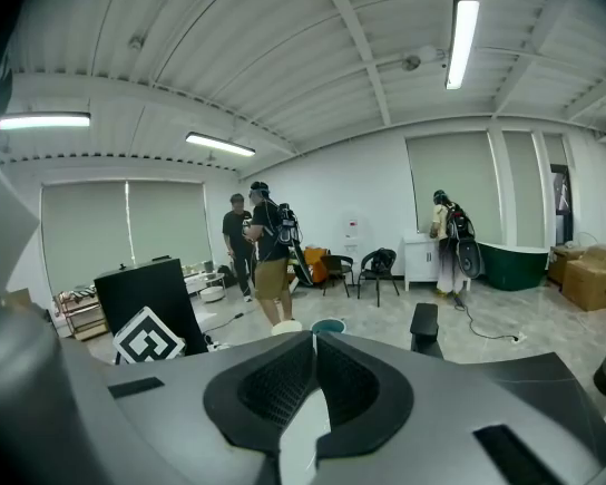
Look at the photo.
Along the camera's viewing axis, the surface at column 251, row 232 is 133.7 cm out.
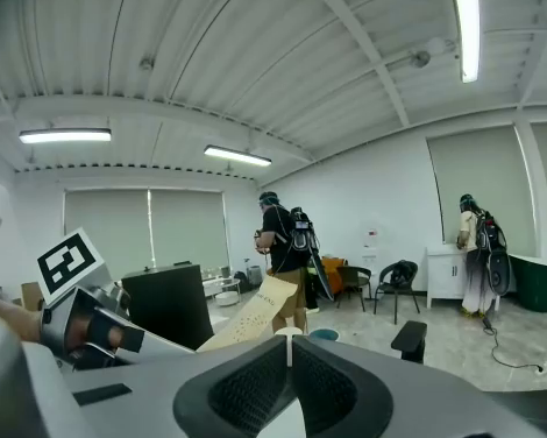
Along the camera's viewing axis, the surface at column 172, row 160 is 319.1 cm out.
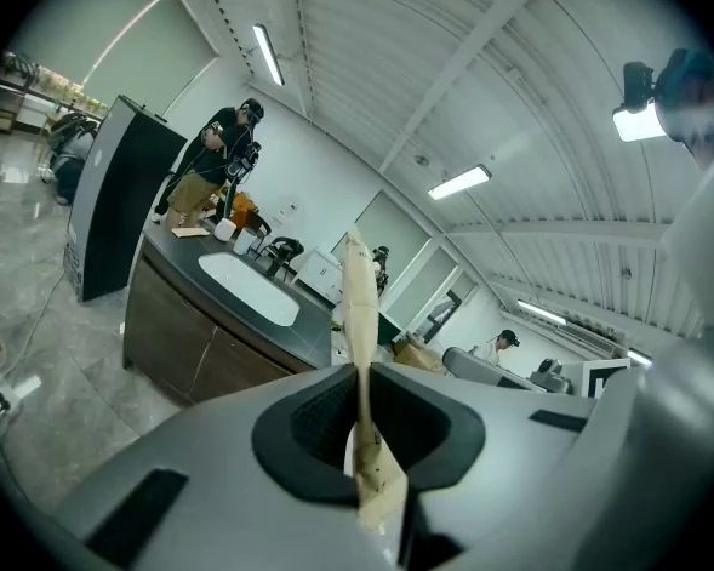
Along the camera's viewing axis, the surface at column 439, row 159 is 200.1 cm out.
